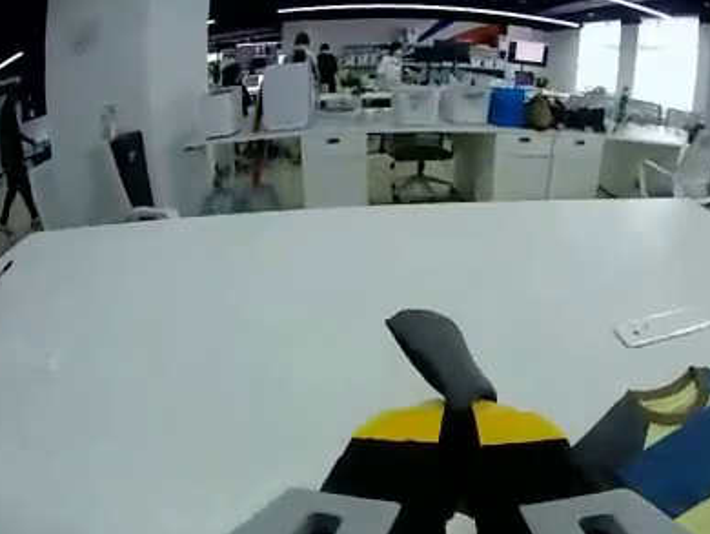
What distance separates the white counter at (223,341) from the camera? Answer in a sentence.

From the lens, the white counter at (223,341) is about 0.548 metres away.

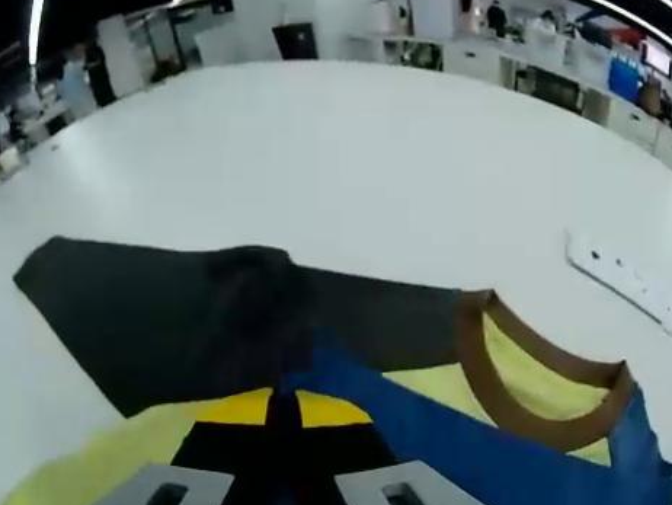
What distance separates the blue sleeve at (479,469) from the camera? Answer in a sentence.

From the lens, the blue sleeve at (479,469) is about 0.107 metres away.

